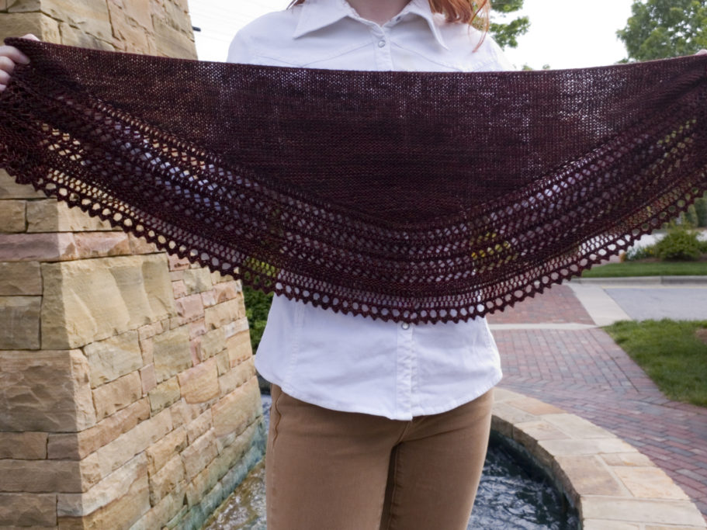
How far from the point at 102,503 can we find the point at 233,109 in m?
1.60

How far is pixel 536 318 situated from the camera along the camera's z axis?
867 cm

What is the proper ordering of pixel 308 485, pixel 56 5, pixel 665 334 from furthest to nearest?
1. pixel 665 334
2. pixel 56 5
3. pixel 308 485

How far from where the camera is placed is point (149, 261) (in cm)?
265

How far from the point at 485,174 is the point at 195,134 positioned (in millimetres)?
610

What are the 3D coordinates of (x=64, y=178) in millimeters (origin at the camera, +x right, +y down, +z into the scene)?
(-605, -180, 1273)

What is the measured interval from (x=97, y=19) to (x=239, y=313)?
72.6 inches

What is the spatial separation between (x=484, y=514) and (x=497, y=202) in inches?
91.4

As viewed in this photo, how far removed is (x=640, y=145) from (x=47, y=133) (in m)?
1.27

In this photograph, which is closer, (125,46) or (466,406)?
(466,406)

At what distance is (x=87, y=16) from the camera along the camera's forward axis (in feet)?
7.41

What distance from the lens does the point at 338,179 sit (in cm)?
122

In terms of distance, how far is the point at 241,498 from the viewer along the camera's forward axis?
3301 mm

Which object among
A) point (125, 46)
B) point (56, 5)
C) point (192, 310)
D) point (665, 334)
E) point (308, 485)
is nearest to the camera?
point (308, 485)

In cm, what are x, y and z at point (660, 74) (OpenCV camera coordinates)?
(68, -42, 131)

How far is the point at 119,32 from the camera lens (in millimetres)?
2492

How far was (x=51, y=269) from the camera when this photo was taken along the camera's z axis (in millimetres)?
2038

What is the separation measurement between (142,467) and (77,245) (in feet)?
3.10

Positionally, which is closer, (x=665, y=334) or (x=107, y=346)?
(x=107, y=346)

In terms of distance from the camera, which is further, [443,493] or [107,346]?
[107,346]

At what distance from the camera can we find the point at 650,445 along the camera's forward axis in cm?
376

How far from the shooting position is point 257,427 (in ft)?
12.4

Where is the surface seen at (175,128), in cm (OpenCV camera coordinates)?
(-37, -28, 126)
